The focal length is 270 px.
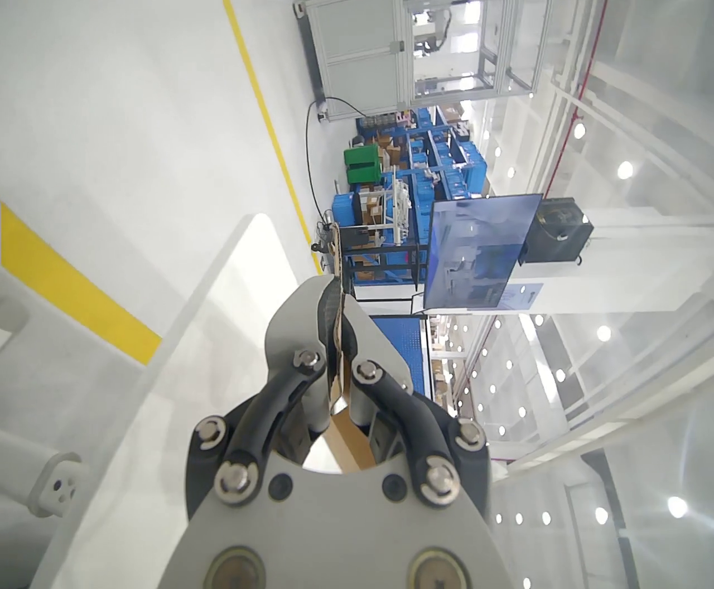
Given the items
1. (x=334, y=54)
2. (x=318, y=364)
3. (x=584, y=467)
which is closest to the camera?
(x=318, y=364)

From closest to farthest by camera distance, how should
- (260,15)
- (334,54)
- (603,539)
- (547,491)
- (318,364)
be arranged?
(318,364) → (260,15) → (334,54) → (603,539) → (547,491)

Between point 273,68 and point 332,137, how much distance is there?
1.692 m

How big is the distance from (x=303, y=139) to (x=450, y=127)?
4.212m

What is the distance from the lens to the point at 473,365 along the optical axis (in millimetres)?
6492

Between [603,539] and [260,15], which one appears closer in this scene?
[260,15]

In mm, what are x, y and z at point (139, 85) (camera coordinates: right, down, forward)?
(-628, -667, 769)

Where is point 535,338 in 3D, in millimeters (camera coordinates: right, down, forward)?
(4048, 815, 5426)

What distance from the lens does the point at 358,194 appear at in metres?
3.317

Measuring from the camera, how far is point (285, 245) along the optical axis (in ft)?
6.059

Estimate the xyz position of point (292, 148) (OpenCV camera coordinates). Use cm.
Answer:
(-37.7, -115.3, 201.4)

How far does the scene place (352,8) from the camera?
6.729 feet

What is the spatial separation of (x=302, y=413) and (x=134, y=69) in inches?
45.92

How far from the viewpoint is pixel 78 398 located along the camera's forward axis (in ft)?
1.999

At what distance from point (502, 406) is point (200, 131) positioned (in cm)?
767.6

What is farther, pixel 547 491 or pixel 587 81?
pixel 547 491

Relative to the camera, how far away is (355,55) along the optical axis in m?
2.317

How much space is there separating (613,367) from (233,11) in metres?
6.140

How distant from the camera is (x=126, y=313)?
2.438 ft

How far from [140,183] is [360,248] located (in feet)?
7.377

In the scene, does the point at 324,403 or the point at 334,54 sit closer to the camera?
the point at 324,403

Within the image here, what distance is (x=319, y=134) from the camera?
8.961 feet

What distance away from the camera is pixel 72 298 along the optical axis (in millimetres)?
608
